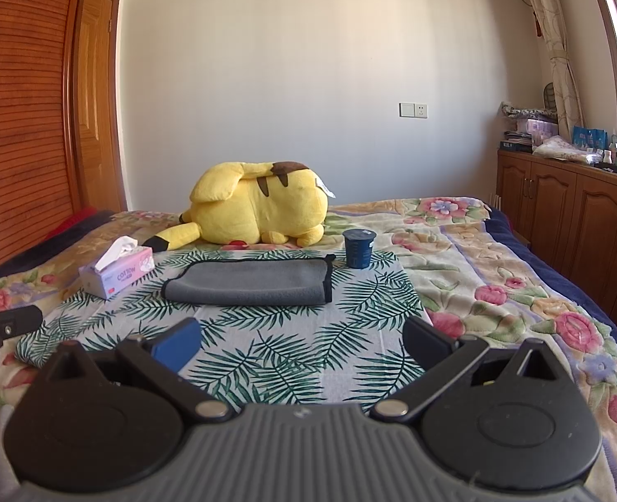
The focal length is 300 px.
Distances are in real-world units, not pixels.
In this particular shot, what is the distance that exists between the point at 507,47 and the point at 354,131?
1.240 metres

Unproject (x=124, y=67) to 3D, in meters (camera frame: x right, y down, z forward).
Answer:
(-1.257, -1.255, 1.538)

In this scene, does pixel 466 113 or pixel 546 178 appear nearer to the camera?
pixel 546 178

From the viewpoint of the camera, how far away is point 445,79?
147.7 cm

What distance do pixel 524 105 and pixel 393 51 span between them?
3.061 ft

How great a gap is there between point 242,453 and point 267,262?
0.589 meters

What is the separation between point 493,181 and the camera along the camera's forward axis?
1.665 meters

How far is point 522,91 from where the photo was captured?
141.3 cm

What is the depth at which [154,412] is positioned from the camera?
52 millimetres

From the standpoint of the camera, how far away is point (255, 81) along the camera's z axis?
1.579 meters

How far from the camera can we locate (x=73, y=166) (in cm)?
83.2

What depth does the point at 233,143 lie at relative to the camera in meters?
1.729

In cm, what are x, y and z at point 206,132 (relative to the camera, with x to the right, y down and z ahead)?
(-62.5, -72.5, 171.0)

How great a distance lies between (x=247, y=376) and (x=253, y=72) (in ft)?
5.675

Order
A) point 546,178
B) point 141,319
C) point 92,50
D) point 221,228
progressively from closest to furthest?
point 141,319
point 221,228
point 546,178
point 92,50

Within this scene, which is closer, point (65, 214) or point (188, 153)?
point (65, 214)

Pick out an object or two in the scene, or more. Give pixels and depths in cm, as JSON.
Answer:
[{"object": "floral blanket", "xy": [508, 274], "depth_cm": 57.6}]

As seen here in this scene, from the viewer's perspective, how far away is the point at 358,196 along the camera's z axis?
179.7 cm
